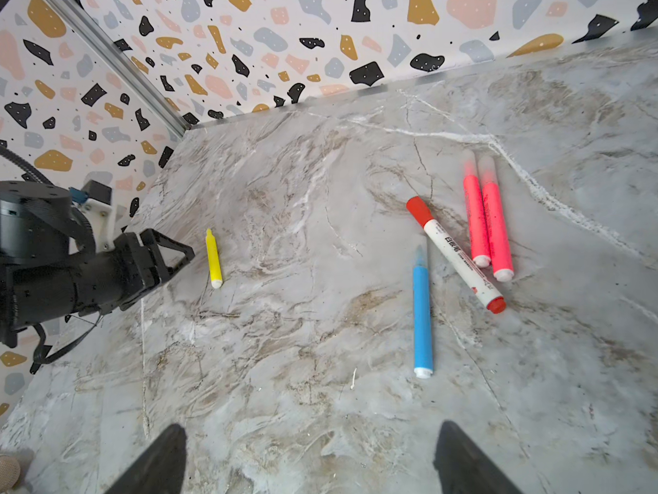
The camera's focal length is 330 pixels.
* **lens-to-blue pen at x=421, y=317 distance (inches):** 12.0
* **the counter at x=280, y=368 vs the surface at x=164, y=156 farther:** surface at x=164, y=156
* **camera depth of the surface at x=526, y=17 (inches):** 16.7
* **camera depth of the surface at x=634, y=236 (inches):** 10.9
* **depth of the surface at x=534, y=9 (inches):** 16.3
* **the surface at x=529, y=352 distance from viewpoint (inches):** 10.5
